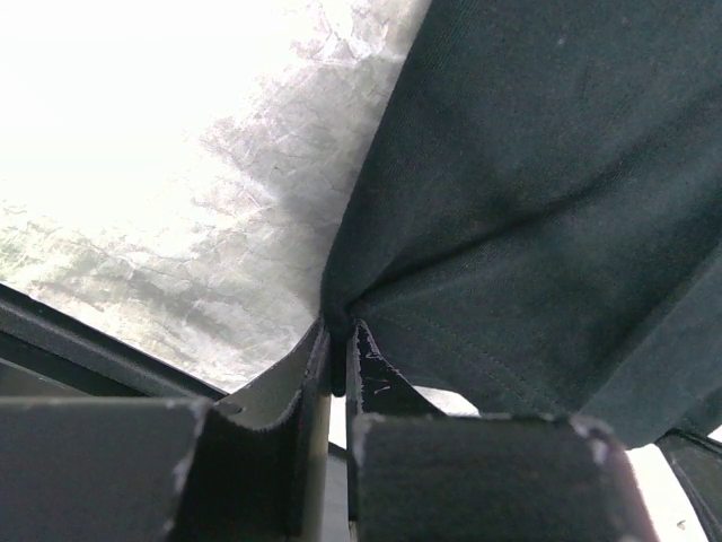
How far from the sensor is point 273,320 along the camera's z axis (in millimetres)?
152

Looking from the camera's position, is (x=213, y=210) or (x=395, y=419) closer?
(x=395, y=419)

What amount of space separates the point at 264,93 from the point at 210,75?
13 mm

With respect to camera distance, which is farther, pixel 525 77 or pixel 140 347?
pixel 140 347

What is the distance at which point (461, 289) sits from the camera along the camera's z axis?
0.149m

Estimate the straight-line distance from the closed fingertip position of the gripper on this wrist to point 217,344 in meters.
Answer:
0.045

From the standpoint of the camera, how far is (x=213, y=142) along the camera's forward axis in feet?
0.375

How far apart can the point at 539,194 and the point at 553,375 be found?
0.288 ft

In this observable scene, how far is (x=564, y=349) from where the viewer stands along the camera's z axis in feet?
0.582

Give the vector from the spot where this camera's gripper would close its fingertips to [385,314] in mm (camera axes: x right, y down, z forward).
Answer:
(15, -4, 2)

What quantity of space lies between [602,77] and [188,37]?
10.5 centimetres

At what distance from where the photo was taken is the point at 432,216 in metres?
0.134

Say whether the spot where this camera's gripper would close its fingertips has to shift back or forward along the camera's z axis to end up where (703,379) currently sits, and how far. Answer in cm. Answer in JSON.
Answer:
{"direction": "forward", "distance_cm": 5.3}

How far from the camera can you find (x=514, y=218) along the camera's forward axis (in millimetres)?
139

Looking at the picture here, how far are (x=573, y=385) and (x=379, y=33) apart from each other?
16.2 cm

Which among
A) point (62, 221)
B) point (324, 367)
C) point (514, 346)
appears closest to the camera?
point (324, 367)

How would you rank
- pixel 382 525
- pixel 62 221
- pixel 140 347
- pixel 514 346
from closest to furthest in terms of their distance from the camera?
pixel 382 525
pixel 62 221
pixel 140 347
pixel 514 346

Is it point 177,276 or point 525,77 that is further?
point 177,276

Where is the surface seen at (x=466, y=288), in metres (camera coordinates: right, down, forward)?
(0.036, 0.005, 0.149)

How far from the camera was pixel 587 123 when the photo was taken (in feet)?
0.405

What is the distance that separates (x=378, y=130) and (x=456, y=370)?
0.330 ft

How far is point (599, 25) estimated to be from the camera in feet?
0.359

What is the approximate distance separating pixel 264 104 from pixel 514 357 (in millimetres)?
132

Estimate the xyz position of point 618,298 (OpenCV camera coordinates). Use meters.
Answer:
(0.098, 0.009, 0.165)

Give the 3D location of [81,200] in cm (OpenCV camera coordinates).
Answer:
(-7.5, -2.0, 11.8)

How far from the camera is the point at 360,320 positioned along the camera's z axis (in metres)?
0.140

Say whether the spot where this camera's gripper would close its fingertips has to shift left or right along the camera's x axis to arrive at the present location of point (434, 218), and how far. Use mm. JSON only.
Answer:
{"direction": "right", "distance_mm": 29}
